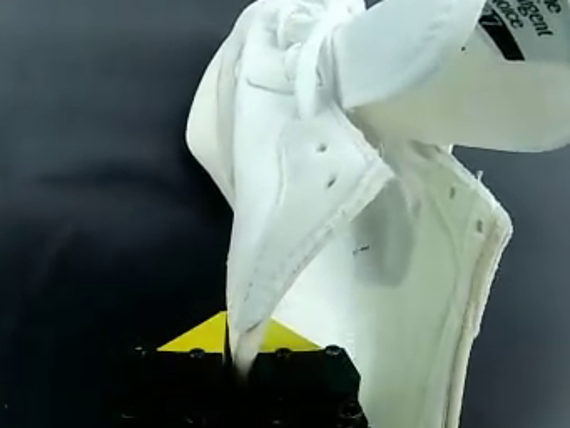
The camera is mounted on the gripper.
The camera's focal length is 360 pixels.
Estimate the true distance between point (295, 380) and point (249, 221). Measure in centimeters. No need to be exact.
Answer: around 5 cm
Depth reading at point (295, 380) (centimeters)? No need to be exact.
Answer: around 8 cm
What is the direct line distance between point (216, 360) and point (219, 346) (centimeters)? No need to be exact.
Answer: around 1 cm
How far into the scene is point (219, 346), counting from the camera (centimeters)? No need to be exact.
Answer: around 10 cm
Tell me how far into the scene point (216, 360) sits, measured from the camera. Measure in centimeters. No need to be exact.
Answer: around 9 cm
